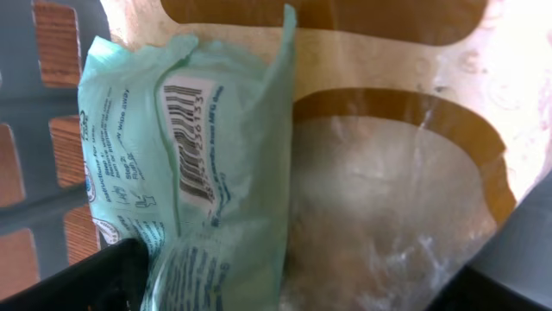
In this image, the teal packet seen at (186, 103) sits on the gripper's left.
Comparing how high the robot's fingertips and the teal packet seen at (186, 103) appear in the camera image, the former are lower.
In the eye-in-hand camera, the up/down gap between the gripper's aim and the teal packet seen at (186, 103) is 0.058 meters up.
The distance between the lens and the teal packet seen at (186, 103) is 0.054 meters.
